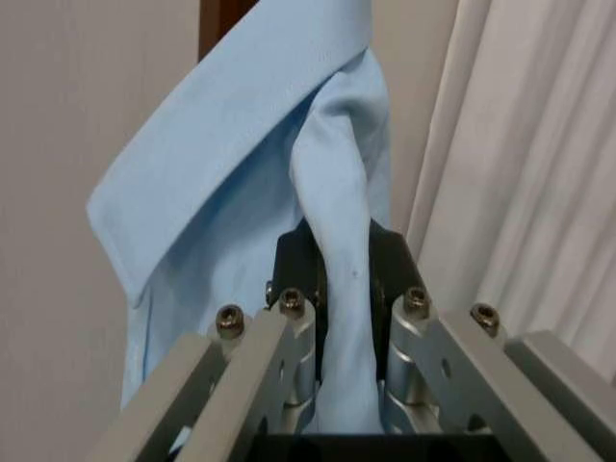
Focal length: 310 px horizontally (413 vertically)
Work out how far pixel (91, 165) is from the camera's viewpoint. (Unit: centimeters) 32.8
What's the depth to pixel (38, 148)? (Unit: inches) 12.1
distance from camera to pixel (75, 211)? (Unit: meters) 0.330
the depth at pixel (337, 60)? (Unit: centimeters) 12.4
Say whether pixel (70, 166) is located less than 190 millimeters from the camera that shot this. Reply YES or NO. NO.
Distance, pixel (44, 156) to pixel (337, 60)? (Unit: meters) 0.332
